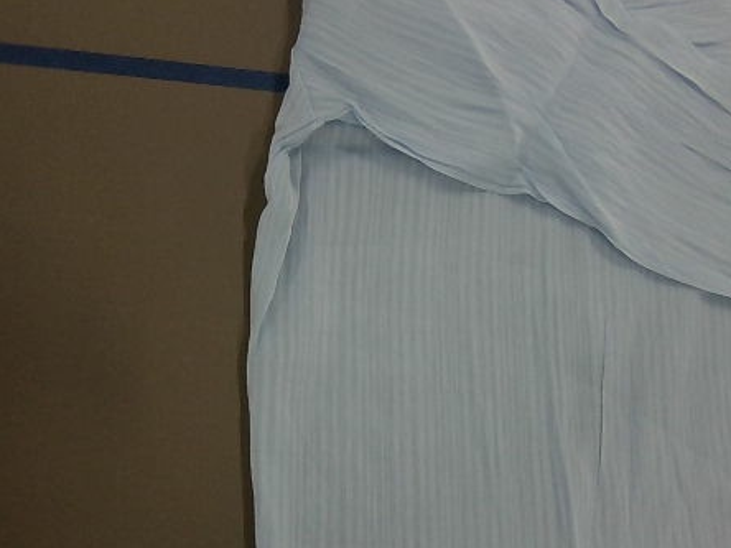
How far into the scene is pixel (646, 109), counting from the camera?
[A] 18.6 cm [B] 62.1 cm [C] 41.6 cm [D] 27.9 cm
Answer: [C] 41.6 cm
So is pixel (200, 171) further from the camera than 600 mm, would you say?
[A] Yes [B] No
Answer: [B] No
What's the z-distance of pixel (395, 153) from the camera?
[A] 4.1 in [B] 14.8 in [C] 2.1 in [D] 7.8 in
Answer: [B] 14.8 in
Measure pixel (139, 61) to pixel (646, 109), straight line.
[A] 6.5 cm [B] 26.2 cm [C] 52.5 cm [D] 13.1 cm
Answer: [B] 26.2 cm
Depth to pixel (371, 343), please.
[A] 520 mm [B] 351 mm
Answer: [B] 351 mm
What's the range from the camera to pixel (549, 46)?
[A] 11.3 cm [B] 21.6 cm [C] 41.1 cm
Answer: [C] 41.1 cm
